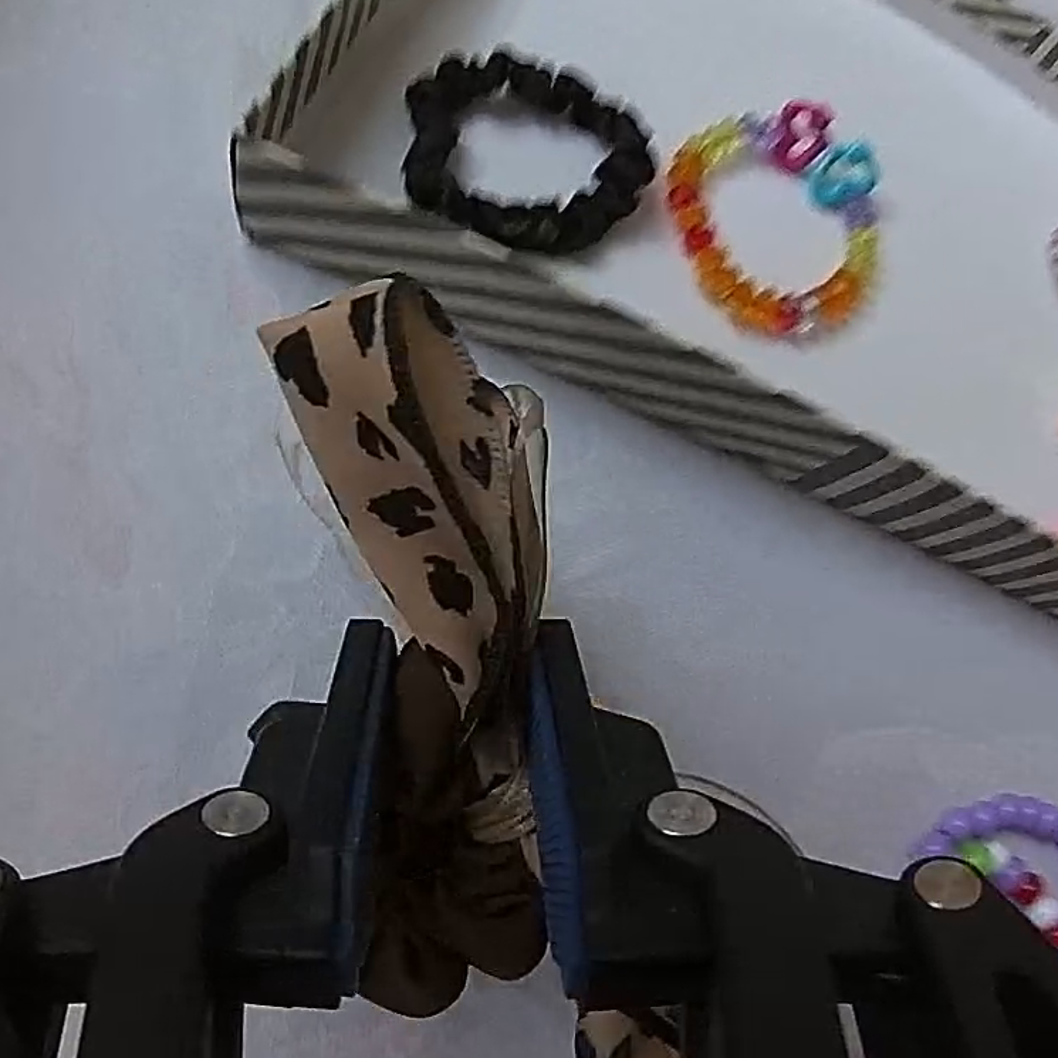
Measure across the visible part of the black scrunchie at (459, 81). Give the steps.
Real size ≈ 6.4 cm
Edge pixels: (407, 99), (635, 202)
Size in the image = √((635 - 407)² + (202 - 99)²) = 250 px
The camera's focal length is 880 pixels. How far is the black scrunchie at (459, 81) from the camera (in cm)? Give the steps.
Distance = focal length · real size / size in the image = 880 · 6.4 / 250 = 22.5 cm
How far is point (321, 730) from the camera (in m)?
0.094
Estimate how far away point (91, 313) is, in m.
0.185
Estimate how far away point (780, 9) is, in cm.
27.4
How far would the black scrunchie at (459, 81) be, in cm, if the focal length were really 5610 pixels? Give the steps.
Distance = focal length · real size / size in the image = 5610 · 6.4 / 250 = 143.6 cm
